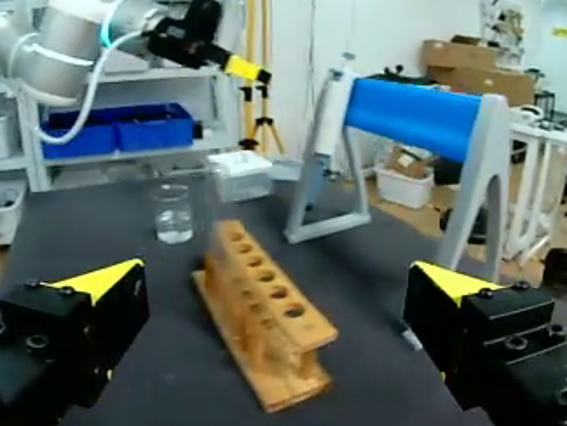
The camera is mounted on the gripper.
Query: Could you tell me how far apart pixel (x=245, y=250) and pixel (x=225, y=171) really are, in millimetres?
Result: 327mm.
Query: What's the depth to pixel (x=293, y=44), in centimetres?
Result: 256.8cm.
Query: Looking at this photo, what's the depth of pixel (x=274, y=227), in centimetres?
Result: 65.6cm.
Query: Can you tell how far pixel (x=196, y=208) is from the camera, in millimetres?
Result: 722mm.
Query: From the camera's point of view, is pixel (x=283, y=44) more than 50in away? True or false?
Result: True.
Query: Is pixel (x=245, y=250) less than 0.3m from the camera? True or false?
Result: False.
